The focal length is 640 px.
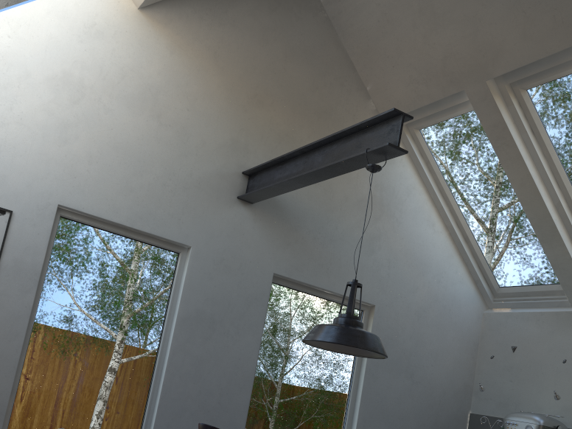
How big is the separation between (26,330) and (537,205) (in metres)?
3.71

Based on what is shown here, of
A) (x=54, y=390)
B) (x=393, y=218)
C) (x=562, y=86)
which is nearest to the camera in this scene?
(x=54, y=390)

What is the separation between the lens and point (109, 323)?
164 inches

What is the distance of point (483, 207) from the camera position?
5.64 meters

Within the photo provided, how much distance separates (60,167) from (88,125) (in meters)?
0.35

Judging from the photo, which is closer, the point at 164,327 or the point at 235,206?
the point at 164,327

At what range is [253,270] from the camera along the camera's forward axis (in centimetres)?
475

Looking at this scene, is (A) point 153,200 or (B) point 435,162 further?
(B) point 435,162

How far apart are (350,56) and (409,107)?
65 cm

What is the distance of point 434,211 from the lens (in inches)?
230

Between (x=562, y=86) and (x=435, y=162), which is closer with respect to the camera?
(x=562, y=86)

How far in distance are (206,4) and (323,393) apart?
3.05 meters

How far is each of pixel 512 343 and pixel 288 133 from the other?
2536mm

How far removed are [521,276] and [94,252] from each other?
140 inches

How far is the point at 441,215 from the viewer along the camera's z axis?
5.86 meters

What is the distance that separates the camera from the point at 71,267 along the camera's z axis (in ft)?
13.4

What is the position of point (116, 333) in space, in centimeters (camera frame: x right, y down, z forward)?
(-113, 80, 418)

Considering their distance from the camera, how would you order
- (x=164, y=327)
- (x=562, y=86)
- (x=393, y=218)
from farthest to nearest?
(x=393, y=218) → (x=562, y=86) → (x=164, y=327)

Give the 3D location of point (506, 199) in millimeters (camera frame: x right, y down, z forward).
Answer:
(1694, -102, 5449)

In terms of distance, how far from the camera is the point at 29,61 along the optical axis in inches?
160

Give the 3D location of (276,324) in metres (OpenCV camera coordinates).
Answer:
(-0.08, 0.83, 4.87)

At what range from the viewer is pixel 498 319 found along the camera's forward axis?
5.82 m

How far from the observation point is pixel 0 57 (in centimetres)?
395
